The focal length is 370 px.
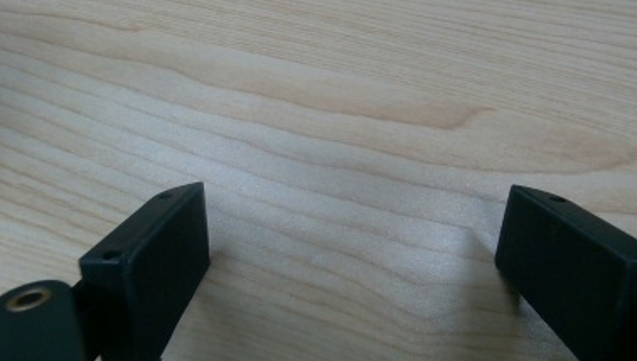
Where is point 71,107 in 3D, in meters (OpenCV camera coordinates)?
(-0.087, -0.026, 0.127)

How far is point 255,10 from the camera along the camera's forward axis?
15.1 centimetres

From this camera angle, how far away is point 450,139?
12.2 centimetres

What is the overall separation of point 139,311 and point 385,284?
0.062m

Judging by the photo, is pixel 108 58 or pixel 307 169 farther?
pixel 108 58

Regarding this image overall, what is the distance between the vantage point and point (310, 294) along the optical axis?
0.321 ft

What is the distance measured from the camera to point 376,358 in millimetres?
91

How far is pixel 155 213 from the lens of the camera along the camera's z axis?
0.236 feet

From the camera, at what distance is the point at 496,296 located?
9.8 cm

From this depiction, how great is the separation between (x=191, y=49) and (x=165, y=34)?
0.046 feet

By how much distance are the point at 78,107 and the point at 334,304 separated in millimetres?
111

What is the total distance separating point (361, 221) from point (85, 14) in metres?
0.142

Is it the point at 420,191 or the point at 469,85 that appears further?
the point at 469,85

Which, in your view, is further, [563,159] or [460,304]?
[563,159]

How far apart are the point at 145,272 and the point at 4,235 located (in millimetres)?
76

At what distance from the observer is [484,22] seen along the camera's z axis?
5.86 inches

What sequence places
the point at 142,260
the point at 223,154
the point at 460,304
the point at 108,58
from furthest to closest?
the point at 108,58 → the point at 223,154 → the point at 460,304 → the point at 142,260

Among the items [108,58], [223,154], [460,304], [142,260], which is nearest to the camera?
[142,260]

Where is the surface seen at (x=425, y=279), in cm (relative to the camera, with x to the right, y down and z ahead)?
(2.9, 2.7, 10.0)

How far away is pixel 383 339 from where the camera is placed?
93 millimetres

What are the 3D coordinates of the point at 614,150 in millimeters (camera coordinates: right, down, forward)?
(97, -10, 121)

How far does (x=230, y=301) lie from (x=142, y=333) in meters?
0.036

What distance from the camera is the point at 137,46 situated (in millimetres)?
142
